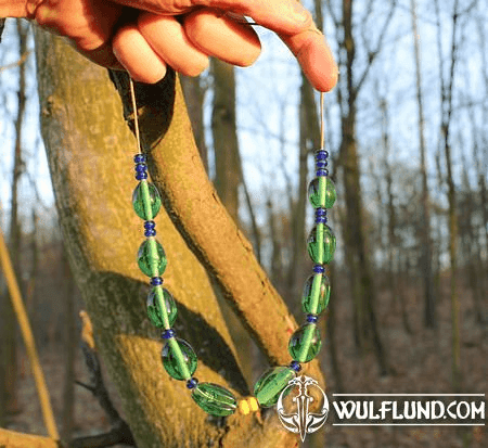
The extra depth of pixel [138, 385] over pixel [162, 112] is 8.2 centimetres.
Of pixel [131, 322] and the glass bead necklace at pixel [168, 310], the one sitting further away is pixel [131, 322].
Along the camera's viewing axis, the green glass bead at pixel [215, 399] is 35.8 centimetres out.
The camera sees pixel [297, 340] at a depth of 35.2 centimetres.
The distance from the green glass bead at pixel [215, 399] to the glass bead necklace at pixel [168, 310] is 4.2 centimetres.
